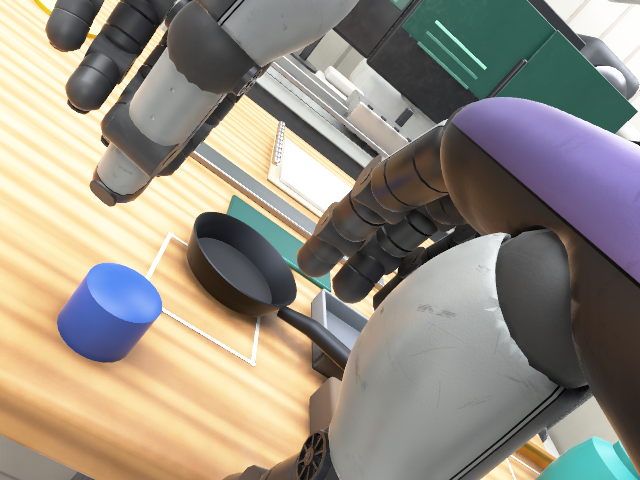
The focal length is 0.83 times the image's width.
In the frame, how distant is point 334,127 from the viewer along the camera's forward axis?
1784mm

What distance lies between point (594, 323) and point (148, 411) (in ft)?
1.150

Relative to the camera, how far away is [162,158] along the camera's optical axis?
0.831ft

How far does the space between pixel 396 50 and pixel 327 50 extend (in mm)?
1081

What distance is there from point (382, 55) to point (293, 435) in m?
1.920

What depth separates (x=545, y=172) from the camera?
0.137 metres

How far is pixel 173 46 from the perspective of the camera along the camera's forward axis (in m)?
0.219

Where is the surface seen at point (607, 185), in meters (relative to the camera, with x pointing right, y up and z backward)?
(0.064, 0.012, -0.119)

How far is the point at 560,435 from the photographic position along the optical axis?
3211 mm

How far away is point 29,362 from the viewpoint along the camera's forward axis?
351 mm

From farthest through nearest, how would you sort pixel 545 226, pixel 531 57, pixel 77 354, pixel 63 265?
pixel 531 57
pixel 63 265
pixel 77 354
pixel 545 226

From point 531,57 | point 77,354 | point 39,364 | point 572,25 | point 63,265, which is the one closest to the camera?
point 39,364

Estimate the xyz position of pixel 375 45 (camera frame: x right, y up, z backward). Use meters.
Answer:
(0.227, 0.794, -2.178)

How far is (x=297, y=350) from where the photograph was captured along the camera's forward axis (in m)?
0.583

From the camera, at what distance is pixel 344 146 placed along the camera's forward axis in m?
1.812

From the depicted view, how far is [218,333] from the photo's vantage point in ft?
1.677

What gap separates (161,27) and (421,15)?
1.658 metres

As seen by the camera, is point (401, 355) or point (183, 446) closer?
point (401, 355)

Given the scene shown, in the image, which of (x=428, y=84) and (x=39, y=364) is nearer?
(x=39, y=364)

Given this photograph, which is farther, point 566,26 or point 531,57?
point 566,26

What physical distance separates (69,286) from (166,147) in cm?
23.0

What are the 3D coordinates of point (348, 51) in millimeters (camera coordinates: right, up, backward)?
(167, 1103, -3122)

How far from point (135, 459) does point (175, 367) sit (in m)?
0.088
